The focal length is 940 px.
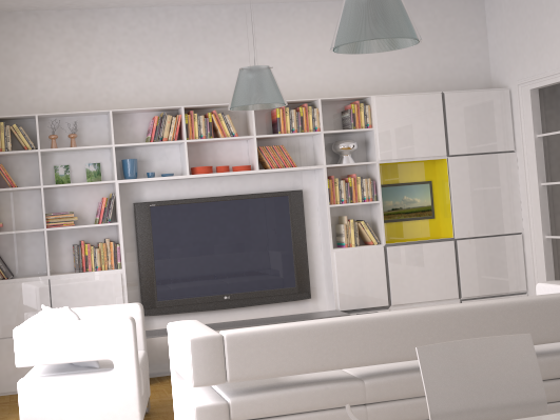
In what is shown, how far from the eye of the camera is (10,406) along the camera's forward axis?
25.3 feet

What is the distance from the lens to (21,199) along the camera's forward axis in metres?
8.56

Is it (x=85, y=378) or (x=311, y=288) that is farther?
(x=311, y=288)

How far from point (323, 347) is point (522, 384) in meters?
1.57

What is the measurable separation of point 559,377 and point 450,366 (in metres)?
2.07

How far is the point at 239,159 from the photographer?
9.10 meters

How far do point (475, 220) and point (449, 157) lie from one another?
68 cm

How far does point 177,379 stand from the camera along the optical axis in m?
5.44

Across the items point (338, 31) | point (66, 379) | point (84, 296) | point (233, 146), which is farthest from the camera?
point (233, 146)

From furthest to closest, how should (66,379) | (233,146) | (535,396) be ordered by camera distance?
(233,146) → (66,379) → (535,396)

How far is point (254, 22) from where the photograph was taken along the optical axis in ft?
30.3

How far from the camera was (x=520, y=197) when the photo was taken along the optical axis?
31.3 feet

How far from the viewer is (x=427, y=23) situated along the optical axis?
31.9 feet

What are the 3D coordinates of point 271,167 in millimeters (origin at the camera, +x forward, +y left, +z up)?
(8951, 83, 405)

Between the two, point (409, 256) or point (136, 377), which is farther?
point (409, 256)

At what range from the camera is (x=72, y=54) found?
28.8 feet

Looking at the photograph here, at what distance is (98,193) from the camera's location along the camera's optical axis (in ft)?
28.7

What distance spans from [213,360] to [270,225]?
4298 millimetres

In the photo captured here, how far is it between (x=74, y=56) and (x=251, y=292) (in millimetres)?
2821

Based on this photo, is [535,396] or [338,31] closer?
[535,396]

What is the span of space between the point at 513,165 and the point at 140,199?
12.3 feet

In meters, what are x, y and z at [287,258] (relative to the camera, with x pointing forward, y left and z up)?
(9.13, -0.07, -0.47)

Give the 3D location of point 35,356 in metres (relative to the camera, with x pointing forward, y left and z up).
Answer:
(5.98, 1.57, -0.94)
